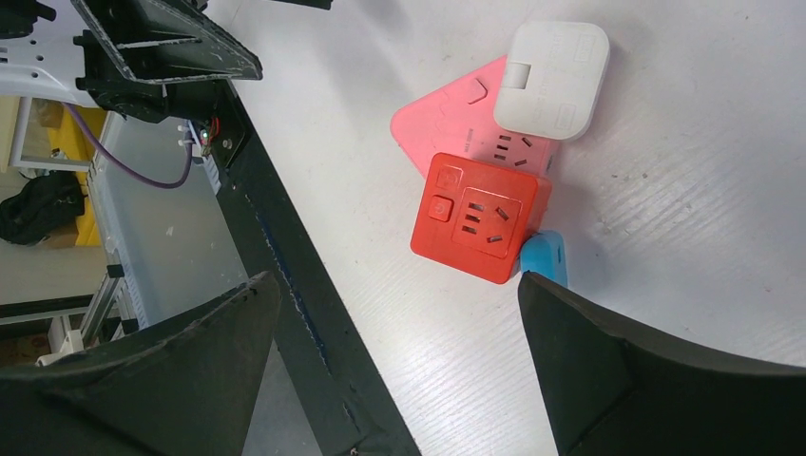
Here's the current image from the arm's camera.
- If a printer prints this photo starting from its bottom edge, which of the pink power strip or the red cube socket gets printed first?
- The red cube socket
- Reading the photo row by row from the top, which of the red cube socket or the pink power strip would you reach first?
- The pink power strip
